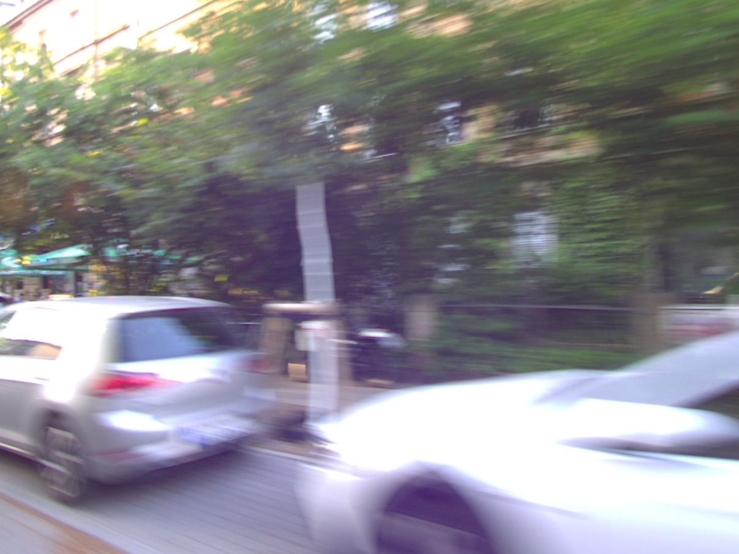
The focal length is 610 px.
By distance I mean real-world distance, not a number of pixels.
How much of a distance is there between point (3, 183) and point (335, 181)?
6.43m

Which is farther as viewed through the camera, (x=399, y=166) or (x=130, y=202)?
(x=130, y=202)

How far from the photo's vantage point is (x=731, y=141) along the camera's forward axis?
681 centimetres

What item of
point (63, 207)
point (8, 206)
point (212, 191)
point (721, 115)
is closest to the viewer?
point (721, 115)

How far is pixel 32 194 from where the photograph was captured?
36.8ft

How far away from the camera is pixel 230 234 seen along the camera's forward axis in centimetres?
1080

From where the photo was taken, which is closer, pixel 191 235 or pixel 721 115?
pixel 721 115

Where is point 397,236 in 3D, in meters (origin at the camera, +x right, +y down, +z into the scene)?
(0.39, -0.58, 9.03)

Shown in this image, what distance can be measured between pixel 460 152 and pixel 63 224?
902 cm

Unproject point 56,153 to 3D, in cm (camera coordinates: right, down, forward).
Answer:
(-574, -220, 1071)

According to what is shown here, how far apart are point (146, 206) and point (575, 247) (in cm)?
919

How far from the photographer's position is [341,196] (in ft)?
29.6

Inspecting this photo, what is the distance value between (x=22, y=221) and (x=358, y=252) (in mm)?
7278

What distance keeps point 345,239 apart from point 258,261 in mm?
2123

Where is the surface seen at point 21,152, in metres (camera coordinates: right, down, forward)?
(-6.35, -2.22, 10.55)

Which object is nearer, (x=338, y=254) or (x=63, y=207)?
(x=338, y=254)

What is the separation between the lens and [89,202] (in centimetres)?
1290

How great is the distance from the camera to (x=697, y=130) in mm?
6516

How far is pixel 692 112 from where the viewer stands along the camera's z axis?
6.36 m

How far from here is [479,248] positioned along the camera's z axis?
861 centimetres

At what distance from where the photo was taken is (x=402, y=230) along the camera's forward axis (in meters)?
8.87

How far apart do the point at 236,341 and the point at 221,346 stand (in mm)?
199

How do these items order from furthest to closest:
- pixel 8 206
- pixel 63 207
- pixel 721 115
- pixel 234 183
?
pixel 63 207 → pixel 8 206 → pixel 234 183 → pixel 721 115
